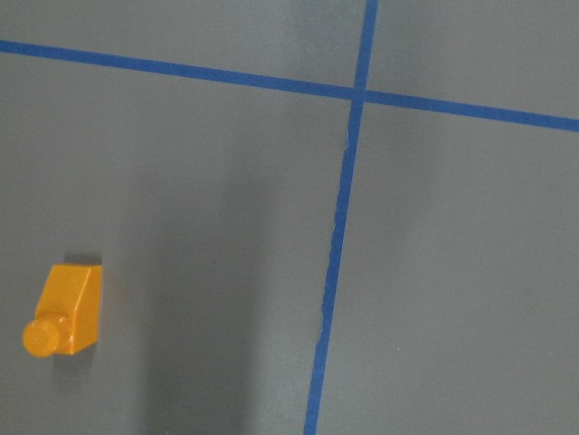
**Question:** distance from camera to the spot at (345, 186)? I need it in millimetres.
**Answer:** 346 mm

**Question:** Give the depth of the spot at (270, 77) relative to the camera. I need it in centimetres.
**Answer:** 34.8 cm

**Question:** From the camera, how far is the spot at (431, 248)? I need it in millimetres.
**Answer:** 344 mm

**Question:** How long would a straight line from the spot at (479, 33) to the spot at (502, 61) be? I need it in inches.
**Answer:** 1.2 in

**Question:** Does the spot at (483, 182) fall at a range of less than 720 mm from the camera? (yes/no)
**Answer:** Yes

